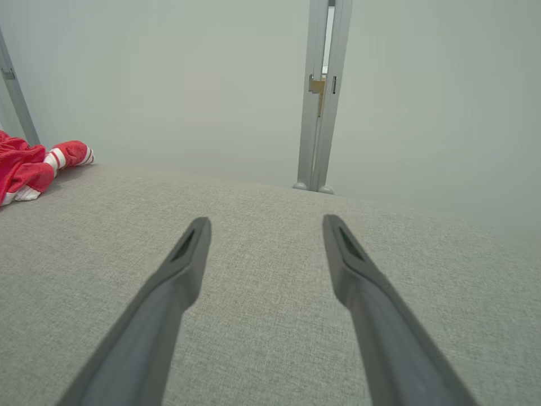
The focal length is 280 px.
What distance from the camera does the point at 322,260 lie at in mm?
281

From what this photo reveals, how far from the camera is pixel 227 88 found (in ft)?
2.262

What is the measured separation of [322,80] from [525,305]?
536 mm

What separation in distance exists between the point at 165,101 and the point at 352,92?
0.493 m

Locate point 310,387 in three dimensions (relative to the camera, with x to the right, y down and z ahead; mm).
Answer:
(26, 120, 181)

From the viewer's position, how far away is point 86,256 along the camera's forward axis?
27.3cm

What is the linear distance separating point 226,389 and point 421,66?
639mm

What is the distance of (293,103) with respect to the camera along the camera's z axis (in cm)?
66.3

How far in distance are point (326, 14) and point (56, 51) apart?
0.784m

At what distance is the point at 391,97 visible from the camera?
1.969 ft

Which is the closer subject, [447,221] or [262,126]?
[447,221]

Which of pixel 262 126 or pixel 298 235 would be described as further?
pixel 262 126

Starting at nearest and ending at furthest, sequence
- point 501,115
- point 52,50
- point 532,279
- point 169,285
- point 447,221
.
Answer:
point 169,285, point 532,279, point 447,221, point 501,115, point 52,50

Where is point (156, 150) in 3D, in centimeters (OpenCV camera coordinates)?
(-35.3, -16.2, 84.2)

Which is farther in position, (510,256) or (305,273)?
(510,256)

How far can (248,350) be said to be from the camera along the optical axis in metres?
0.199

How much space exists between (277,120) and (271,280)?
51.6 cm

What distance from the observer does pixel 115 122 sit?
2.743 feet

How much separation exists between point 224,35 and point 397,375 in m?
0.726

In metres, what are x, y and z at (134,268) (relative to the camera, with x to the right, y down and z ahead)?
(-0.131, 0.063, 0.262)

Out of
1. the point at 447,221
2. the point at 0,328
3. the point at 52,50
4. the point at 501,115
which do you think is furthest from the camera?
the point at 52,50

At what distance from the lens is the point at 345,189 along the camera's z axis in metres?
0.728

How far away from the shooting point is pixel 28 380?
17.4 cm
